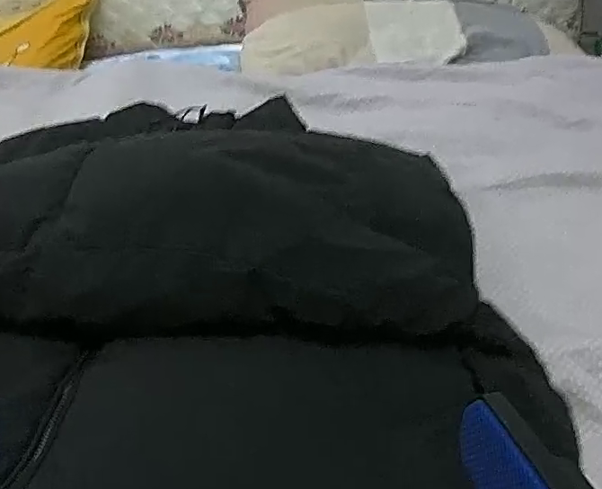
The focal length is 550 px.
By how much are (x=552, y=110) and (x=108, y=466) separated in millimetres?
658

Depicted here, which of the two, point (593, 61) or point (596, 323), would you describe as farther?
point (593, 61)

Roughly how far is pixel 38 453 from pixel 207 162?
8.00 inches

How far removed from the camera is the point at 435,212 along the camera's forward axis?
37.6 centimetres

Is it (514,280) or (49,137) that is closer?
(514,280)

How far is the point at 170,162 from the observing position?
13.67 inches

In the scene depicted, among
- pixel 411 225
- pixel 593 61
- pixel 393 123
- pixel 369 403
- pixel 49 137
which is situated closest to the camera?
pixel 369 403

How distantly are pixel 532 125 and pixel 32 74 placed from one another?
80.9 cm

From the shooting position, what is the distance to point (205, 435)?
0.828ft

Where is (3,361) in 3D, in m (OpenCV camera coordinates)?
(-0.178, 0.072, 0.293)

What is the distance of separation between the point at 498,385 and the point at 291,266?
5.28 inches

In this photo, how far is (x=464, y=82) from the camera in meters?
0.726

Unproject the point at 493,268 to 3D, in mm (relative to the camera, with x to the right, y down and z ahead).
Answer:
(158, 19, 431)

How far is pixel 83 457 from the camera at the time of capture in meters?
0.238

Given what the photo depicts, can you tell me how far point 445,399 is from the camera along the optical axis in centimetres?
27.9

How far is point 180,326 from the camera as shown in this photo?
305 mm

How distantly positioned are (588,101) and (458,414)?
601mm

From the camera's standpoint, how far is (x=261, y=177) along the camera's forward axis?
13.43 inches

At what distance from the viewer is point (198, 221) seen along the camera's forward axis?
1.047 feet

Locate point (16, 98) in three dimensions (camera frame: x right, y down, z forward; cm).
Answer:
(-46.5, -24.5, 80.6)

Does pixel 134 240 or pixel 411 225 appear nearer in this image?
pixel 134 240

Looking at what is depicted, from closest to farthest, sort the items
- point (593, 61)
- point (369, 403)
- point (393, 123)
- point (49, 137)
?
point (369, 403), point (49, 137), point (393, 123), point (593, 61)

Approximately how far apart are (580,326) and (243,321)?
0.250 m
